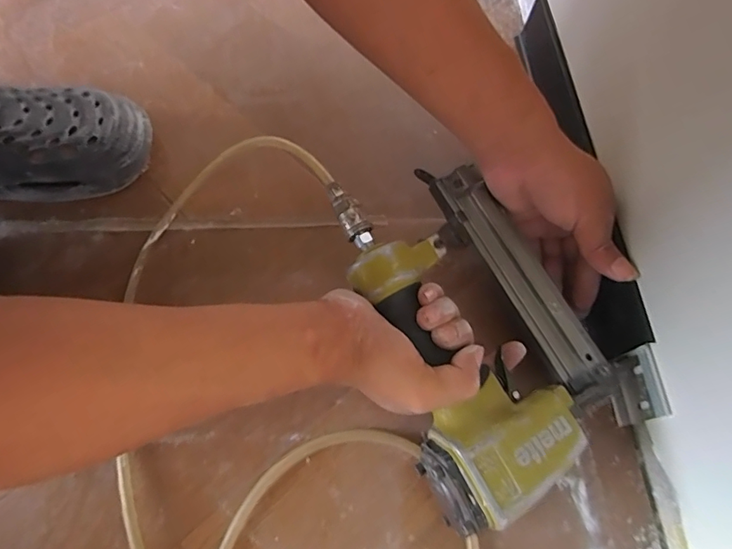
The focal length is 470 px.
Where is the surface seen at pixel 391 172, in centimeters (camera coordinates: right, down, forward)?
(2.6, -10.9, 49.7)

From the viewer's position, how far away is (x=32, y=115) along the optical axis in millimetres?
423

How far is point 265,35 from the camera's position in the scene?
0.554 m

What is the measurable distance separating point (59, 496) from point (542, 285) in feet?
1.317

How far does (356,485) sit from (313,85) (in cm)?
41.6

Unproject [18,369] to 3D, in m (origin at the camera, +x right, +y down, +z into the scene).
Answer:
(-0.153, 0.042, 0.201)

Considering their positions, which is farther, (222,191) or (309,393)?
(222,191)

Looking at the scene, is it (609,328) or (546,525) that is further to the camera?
(609,328)

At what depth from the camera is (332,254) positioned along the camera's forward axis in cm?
43.9

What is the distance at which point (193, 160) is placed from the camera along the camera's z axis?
501mm

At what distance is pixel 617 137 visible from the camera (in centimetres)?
43.0

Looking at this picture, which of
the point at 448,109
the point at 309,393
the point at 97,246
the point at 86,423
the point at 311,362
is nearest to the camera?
the point at 86,423

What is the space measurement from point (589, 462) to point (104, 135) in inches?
19.80

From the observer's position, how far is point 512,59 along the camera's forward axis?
321 millimetres

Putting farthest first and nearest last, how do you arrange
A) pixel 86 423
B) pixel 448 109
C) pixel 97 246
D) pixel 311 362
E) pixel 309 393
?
1. pixel 97 246
2. pixel 309 393
3. pixel 448 109
4. pixel 311 362
5. pixel 86 423

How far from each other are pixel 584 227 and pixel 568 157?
2.16 inches

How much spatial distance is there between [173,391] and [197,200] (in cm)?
26.8

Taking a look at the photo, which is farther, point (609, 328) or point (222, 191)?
point (222, 191)

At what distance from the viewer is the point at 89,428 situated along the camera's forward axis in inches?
8.30

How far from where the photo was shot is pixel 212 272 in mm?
437

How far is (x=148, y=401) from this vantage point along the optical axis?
0.230m

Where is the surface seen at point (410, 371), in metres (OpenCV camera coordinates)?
(0.028, 0.062, 0.305)

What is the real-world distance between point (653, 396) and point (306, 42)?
50.3cm
